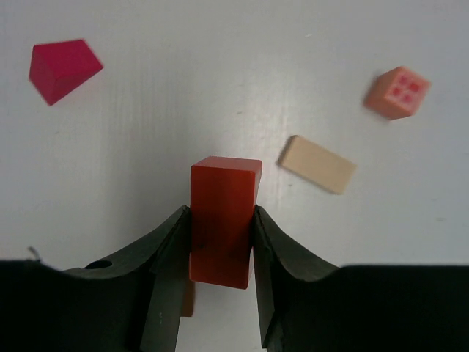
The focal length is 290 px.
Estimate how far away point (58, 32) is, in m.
0.239
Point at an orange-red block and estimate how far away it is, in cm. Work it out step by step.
Pixel: (223, 182)
Opposite edges: (192, 218), (249, 224)
Size in pixels = √((249 - 192)² + (224 - 218)²) = 57 px
True size ≈ 2.7 cm
Depth = focal length · true size / size in pixels = 290 · 2.7 / 57 = 13.7 cm
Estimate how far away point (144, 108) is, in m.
0.248
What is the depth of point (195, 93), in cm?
24.8
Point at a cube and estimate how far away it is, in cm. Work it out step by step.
Pixel: (396, 95)
Opposite edges: (377, 81), (419, 106)
Size in pixels = √((419 - 377)² + (106 - 81)²) = 49 px
True size ≈ 4.1 cm
Depth = focal length · true size / size in pixels = 290 · 4.1 / 49 = 24.3 cm
